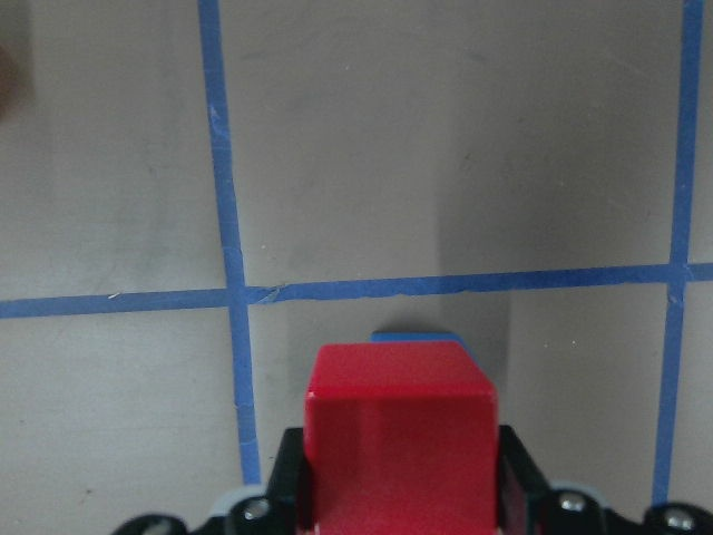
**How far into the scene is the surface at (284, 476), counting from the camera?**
12.6 centimeters

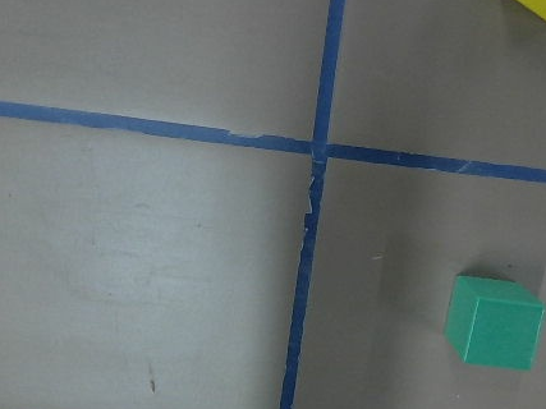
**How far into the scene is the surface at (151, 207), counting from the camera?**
42.4 centimeters

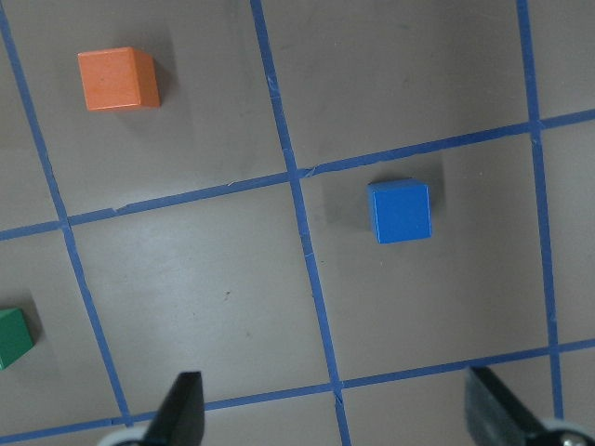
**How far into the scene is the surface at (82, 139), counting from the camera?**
43.3 centimeters

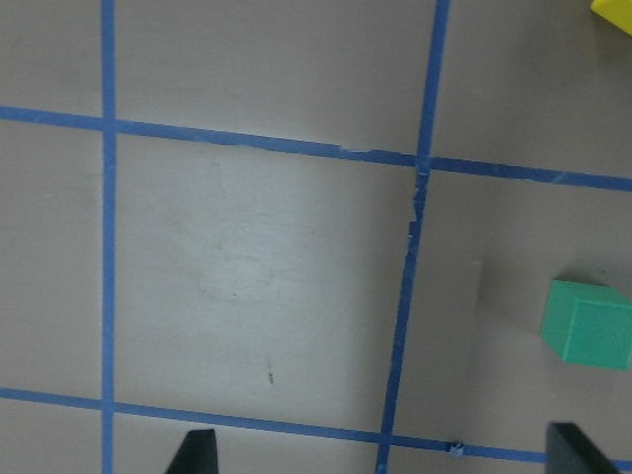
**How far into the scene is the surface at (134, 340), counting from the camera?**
45.7 centimeters

